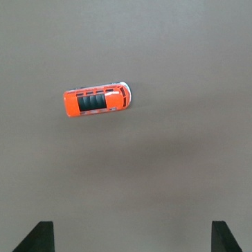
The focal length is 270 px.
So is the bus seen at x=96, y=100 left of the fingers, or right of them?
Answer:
left
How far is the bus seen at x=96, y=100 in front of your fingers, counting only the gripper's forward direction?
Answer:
334 mm
